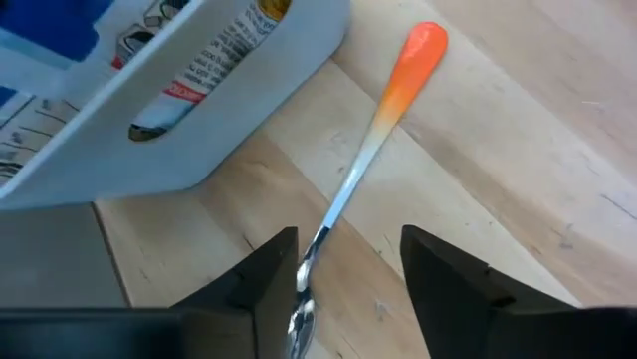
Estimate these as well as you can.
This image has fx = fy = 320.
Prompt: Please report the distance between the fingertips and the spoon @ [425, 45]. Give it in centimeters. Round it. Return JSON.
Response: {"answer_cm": 9}

